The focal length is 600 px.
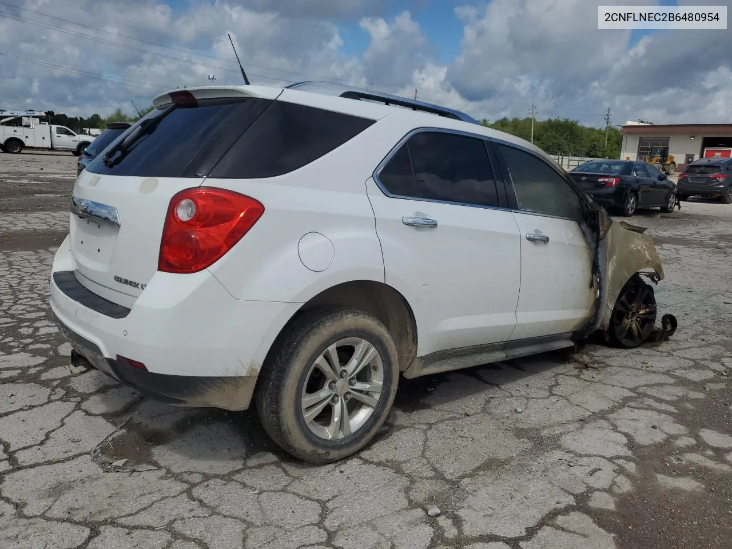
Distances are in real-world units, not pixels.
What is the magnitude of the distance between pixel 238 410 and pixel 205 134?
4.15 feet

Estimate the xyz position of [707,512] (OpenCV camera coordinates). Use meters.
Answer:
(1.50, 1.04, 2.60)

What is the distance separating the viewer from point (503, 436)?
3277mm

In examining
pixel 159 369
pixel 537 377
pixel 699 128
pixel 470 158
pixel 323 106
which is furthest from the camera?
pixel 699 128

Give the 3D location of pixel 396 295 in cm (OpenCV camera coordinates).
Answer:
(15, 11, 301)

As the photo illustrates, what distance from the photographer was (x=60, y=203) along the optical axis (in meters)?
12.8

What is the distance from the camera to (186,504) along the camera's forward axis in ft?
8.41

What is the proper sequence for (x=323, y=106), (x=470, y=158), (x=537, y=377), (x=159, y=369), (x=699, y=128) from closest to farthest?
(x=159, y=369) < (x=323, y=106) < (x=470, y=158) < (x=537, y=377) < (x=699, y=128)

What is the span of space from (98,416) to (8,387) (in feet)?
2.53

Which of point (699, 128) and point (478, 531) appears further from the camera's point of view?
point (699, 128)

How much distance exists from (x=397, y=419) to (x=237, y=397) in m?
1.20

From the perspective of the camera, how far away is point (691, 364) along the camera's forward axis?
4504 mm

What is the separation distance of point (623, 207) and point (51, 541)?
587 inches

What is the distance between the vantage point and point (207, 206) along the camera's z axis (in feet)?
8.02

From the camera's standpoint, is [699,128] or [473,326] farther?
[699,128]

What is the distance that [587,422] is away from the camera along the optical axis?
136 inches

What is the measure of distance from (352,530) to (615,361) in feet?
9.65

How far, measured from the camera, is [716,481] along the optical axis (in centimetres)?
285

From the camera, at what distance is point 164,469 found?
2.84 meters

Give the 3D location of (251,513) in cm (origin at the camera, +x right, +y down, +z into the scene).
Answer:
(-49, 101, 252)

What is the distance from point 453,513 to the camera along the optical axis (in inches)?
101

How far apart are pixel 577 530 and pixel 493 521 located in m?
0.34

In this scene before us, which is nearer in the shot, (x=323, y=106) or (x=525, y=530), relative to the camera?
(x=525, y=530)
